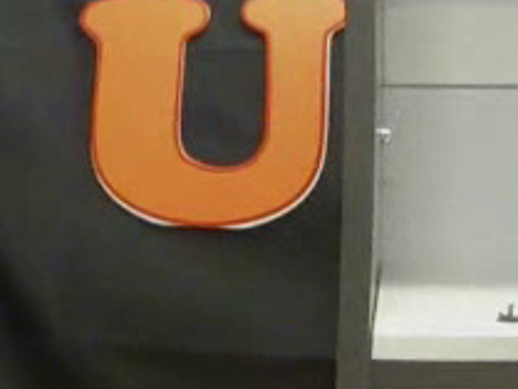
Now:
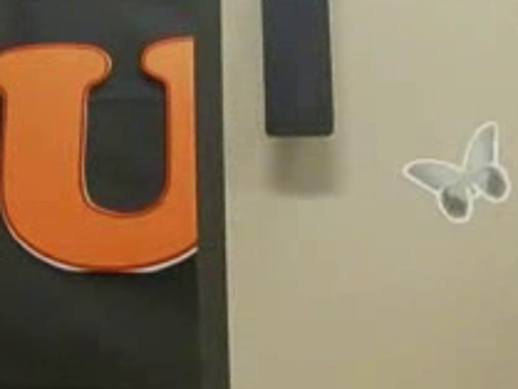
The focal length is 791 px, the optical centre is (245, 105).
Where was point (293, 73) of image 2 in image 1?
moved
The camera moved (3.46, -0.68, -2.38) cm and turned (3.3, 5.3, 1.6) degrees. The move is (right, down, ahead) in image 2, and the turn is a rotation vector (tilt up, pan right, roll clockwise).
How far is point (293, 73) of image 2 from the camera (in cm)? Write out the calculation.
Same point in image 1: it moved, so can't triangulate
Depth by eye ≈ 37.7 cm
